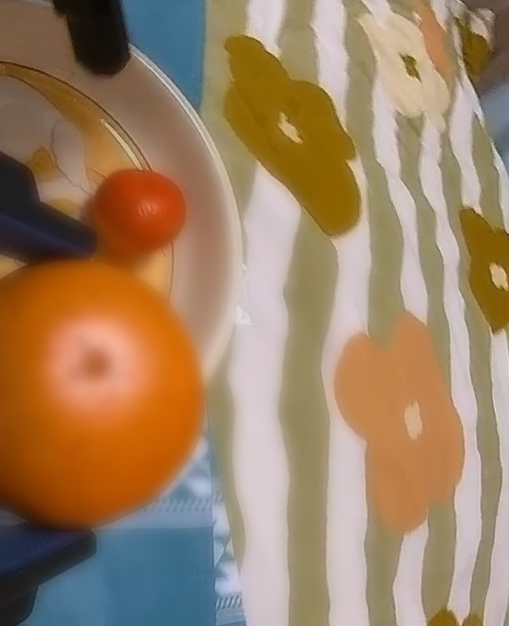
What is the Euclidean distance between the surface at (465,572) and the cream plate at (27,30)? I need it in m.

0.820 metres.

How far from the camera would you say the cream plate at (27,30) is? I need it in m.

0.208 metres.

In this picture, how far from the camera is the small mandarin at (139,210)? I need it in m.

0.213 metres.

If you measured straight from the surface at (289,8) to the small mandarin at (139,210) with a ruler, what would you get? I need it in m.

0.757 metres.

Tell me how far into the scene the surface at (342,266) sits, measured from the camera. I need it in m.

0.667 metres.

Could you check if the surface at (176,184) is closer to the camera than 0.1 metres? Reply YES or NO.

NO.

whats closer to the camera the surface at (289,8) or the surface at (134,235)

The surface at (134,235).

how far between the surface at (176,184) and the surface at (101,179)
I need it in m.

0.035 metres.

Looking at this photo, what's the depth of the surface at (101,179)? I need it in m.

0.238 metres.

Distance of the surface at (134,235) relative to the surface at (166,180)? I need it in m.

0.029 metres.

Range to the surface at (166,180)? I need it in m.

0.225 metres.

